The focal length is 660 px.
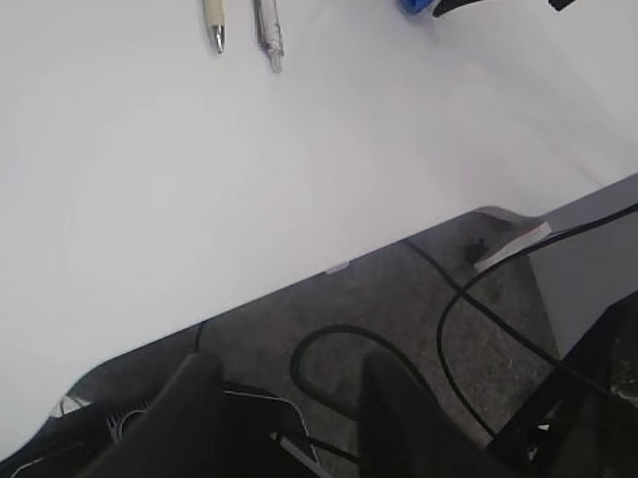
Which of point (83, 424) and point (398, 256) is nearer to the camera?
point (83, 424)

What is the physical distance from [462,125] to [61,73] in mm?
295

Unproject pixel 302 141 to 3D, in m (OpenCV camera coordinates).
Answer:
(-0.011, -0.064, 0.432)

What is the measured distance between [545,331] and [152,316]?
1.32m

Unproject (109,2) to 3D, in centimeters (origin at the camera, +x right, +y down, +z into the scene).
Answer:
(-12.2, -13.8, 38.2)

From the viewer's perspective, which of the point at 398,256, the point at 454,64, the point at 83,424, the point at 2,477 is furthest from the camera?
the point at 398,256

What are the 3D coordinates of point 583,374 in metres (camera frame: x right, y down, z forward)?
(0.199, 0.102, 0.523)

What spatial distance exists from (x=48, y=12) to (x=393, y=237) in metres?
0.25

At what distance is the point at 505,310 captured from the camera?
1476 millimetres

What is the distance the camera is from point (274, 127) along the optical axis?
42.3cm

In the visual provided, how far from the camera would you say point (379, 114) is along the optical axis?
1.553 feet

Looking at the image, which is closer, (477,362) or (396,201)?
(396,201)

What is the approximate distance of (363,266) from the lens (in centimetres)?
130.5

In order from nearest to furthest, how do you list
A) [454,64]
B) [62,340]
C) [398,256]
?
1. [62,340]
2. [454,64]
3. [398,256]

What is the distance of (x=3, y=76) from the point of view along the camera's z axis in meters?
0.34

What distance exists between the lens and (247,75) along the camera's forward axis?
421mm

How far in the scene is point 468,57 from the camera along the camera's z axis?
0.54 metres

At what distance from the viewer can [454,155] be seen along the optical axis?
1.652ft

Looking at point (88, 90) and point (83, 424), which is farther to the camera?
point (83, 424)

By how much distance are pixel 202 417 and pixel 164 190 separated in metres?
0.29

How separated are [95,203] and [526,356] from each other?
129.0 centimetres

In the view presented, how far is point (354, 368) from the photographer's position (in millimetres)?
1248

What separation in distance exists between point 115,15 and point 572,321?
4.261ft
